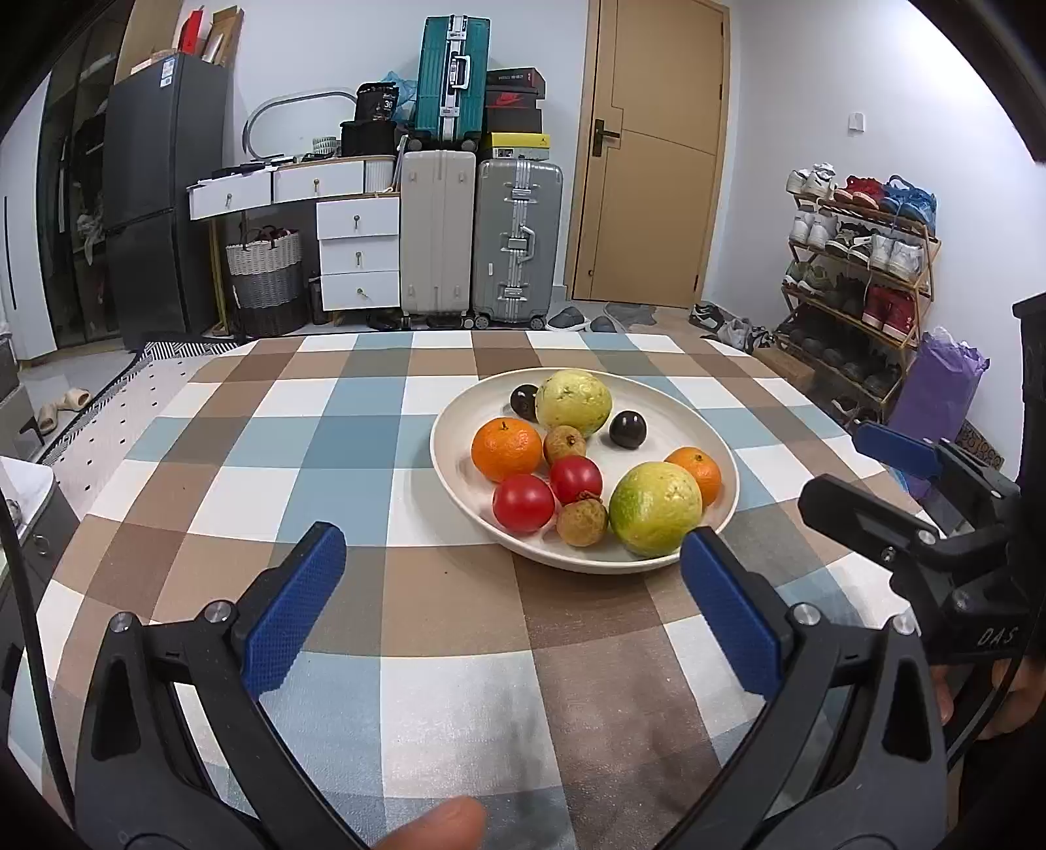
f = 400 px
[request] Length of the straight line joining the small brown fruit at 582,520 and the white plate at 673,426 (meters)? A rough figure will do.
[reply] 0.14 m.
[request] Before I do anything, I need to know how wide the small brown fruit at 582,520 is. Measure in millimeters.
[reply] 26 mm.
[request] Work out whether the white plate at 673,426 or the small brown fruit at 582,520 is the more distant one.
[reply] The white plate.
